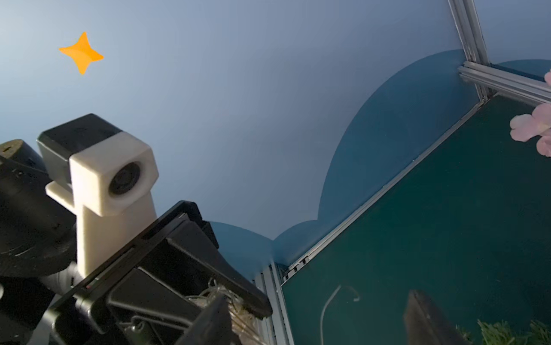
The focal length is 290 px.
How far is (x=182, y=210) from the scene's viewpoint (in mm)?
222

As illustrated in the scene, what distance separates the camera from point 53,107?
545 millimetres

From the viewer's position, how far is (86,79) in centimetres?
53.1

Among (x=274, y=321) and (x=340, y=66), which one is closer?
(x=340, y=66)

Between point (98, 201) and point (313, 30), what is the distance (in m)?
0.51

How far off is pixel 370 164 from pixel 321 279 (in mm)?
293

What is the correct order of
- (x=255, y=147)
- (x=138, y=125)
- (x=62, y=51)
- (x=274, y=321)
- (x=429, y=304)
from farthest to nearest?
(x=274, y=321) > (x=255, y=147) > (x=138, y=125) > (x=62, y=51) > (x=429, y=304)

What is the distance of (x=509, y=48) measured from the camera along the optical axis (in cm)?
55.6

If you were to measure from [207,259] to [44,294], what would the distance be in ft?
0.59

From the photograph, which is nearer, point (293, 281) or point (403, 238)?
point (403, 238)

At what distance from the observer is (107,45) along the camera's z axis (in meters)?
0.51

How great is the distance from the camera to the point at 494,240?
0.50 m

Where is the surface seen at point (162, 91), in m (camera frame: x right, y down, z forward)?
(-0.206, -0.142, 0.561)

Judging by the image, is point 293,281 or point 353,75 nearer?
point 353,75

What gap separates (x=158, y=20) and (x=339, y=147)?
1.441ft

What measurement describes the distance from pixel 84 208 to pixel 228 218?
567mm

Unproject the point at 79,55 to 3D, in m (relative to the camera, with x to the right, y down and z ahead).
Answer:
(-0.321, -0.182, 0.513)

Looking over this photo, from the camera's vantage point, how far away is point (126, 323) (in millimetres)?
178

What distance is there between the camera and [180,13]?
503mm

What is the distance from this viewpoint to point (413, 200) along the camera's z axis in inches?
25.97

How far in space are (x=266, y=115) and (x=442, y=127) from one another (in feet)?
1.54

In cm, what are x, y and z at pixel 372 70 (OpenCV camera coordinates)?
(21.7, -21.2, 60.9)

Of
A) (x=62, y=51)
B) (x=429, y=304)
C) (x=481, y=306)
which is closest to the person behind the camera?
(x=429, y=304)
